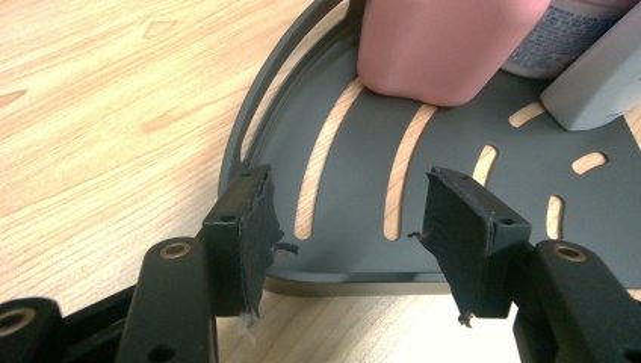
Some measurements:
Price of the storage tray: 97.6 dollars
<question>Judging by depth only, is the spot at pixel (24, 26) nearer to the viewer than the point located at (439, 46)?</question>
<answer>No.</answer>
<question>If I drew a straight line from the spot at pixel (611, 56) to the point located at (439, 46), how long would it be?</question>
<answer>3.4 in.</answer>
<question>Please tell me the depth of the tray located at (362, 256) as seen from the camera.</question>
<answer>5.7 in.</answer>
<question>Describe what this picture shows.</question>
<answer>A two-fingered black gripper is over the edge of a dark slotted tray holding a pink container and other containers, on a light wood-grain surface.</answer>
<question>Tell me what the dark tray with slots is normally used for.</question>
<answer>It is normally used to hold and organize items such as bottles.</answer>
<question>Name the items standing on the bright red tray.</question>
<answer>The tray is not bright red but dark grey, and it holds a pink container and other containers beside it.</answer>
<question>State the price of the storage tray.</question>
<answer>The storage tray costs 97.6 dollars.</answer>
<question>Tell me the distance between the spot at pixel (473, 44) and the tray located at (362, 256).</question>
<answer>4.0 in.</answer>
